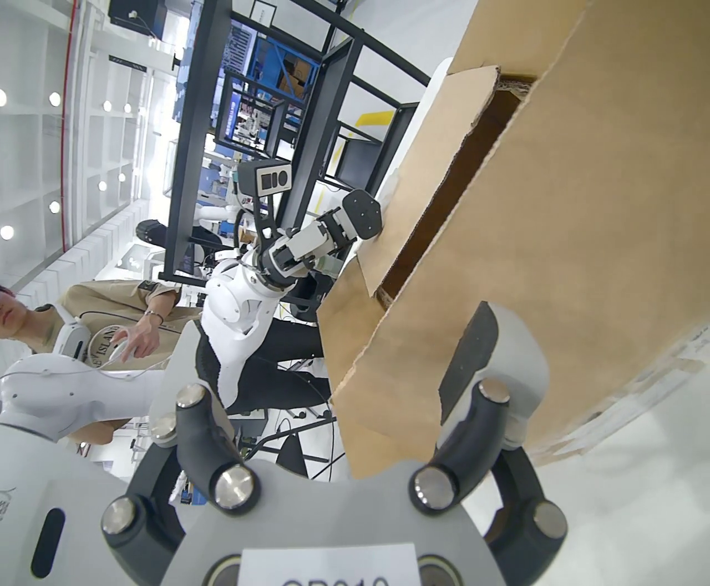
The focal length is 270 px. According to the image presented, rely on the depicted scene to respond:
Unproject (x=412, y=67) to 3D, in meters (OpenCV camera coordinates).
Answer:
(0.193, -0.602, 0.673)

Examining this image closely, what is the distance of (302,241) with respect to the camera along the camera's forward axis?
32.0cm

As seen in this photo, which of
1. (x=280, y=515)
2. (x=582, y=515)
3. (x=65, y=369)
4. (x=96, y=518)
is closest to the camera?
(x=280, y=515)

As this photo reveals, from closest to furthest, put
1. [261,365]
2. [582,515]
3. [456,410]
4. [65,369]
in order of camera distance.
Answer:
[456,410] < [582,515] < [65,369] < [261,365]

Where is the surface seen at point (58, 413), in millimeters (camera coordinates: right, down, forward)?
(-440, 185, 403)

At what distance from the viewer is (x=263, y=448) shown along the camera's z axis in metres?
1.52

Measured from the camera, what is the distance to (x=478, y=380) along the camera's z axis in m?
0.07

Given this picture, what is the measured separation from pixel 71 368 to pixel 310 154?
764 mm

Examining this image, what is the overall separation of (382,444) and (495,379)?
212 millimetres

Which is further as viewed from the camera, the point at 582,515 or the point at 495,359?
the point at 582,515

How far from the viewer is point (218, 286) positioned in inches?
16.68

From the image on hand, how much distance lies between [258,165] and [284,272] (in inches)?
5.22

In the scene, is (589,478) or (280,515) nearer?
(280,515)

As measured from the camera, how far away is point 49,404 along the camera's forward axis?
39.0 cm

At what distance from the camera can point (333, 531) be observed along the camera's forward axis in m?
0.05

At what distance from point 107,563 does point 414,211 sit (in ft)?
1.66

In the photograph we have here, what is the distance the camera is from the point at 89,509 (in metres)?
0.30

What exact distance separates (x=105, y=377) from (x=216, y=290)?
27.9cm

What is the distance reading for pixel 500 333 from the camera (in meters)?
0.08

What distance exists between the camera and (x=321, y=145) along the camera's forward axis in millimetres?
756

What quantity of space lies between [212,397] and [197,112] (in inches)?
30.70

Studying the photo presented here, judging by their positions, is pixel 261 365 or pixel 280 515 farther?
pixel 261 365

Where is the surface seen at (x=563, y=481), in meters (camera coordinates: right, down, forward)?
(0.222, 0.185, 0.248)
